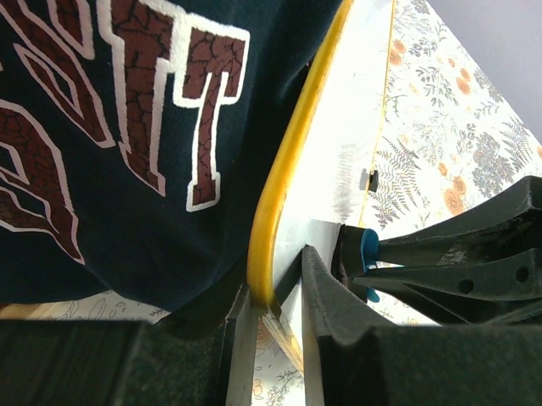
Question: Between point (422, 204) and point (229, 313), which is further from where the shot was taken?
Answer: point (422, 204)

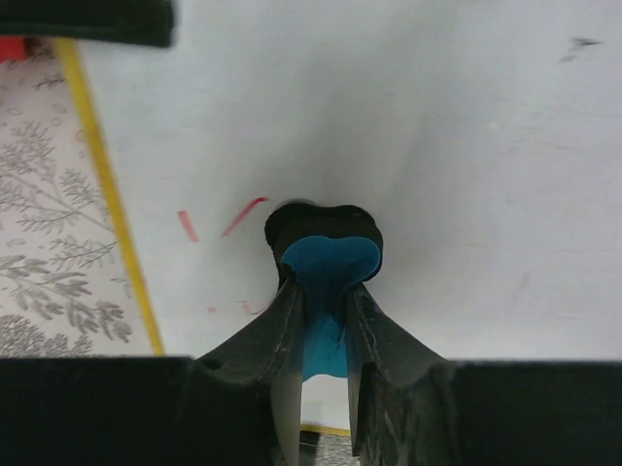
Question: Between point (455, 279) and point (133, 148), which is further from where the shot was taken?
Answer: point (455, 279)

